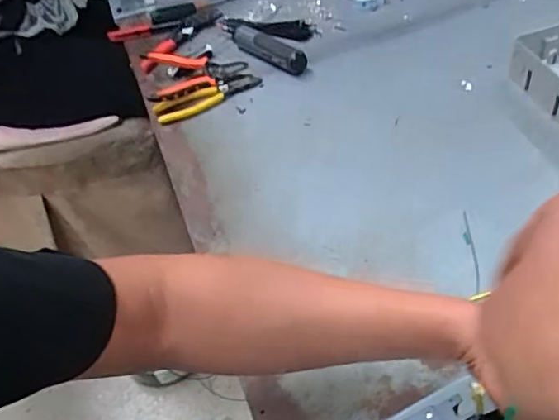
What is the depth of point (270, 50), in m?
0.839
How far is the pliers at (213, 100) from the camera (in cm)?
80.3
